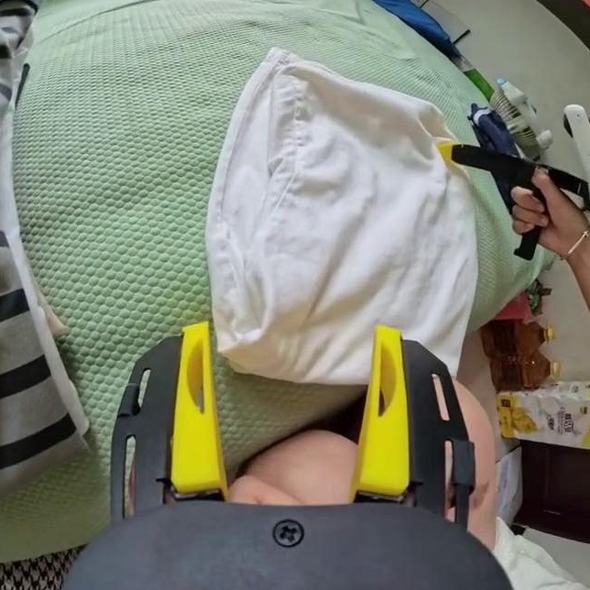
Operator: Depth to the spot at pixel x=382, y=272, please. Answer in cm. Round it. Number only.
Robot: 24
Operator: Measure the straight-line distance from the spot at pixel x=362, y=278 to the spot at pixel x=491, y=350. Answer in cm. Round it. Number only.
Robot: 133
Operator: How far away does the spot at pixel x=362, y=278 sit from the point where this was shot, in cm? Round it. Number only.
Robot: 23
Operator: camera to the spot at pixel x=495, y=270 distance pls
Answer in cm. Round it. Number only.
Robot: 34
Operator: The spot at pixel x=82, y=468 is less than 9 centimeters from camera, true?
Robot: no
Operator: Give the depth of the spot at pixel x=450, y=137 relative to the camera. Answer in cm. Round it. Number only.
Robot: 36
